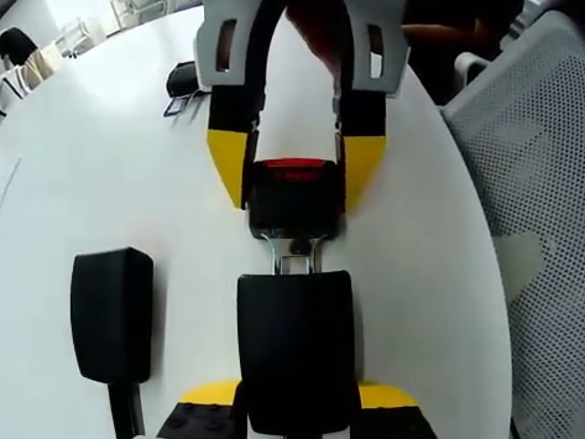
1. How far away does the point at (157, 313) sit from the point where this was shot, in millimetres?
129mm from the camera.
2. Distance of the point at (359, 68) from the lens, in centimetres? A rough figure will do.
About 11cm from the camera.
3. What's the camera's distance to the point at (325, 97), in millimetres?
Approximately 212mm.
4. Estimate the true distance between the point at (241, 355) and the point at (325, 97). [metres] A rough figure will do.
That's roughly 0.21m.
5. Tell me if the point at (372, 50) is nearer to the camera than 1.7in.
no
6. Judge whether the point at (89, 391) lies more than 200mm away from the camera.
no
